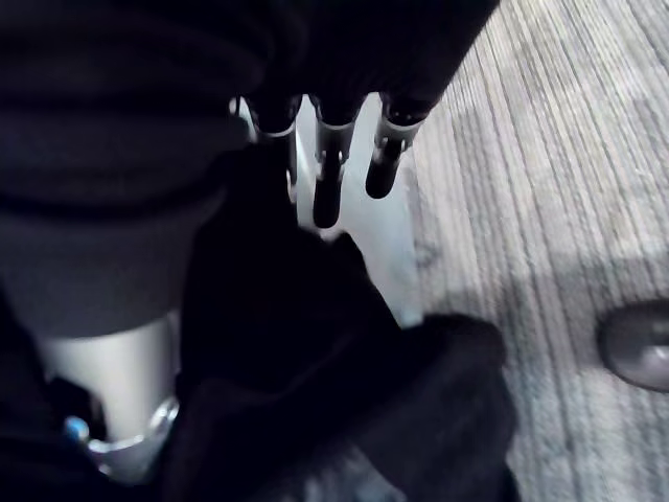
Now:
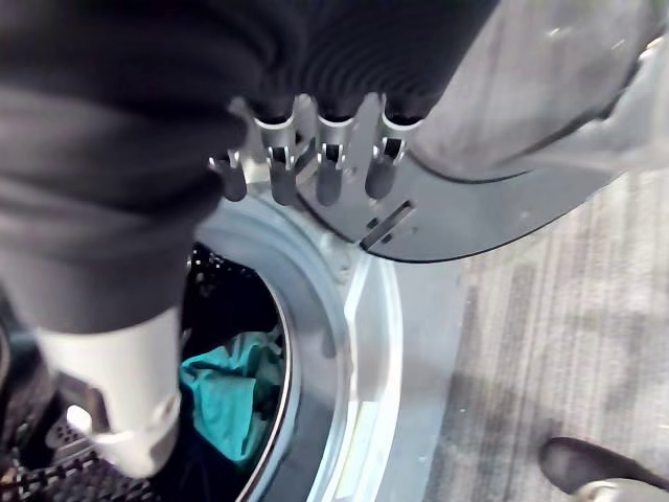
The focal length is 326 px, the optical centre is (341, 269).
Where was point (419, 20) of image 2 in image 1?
on the gripper
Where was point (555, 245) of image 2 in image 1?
moved
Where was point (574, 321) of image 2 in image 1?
moved
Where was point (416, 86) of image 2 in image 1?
on the gripper
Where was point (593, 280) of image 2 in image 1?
moved
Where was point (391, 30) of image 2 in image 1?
on the gripper
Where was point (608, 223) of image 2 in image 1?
moved
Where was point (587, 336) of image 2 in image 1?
moved
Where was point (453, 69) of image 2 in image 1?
on the gripper
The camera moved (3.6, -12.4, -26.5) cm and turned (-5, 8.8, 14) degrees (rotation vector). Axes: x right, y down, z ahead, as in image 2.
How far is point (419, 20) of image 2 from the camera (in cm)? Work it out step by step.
In image 1: it moves with the camera, so can't triangulate
Estimated depth ≈ 5.0 cm
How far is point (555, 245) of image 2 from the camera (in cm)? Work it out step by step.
In image 1: it moved, so can't triangulate
Estimated depth ≈ 5.3 cm
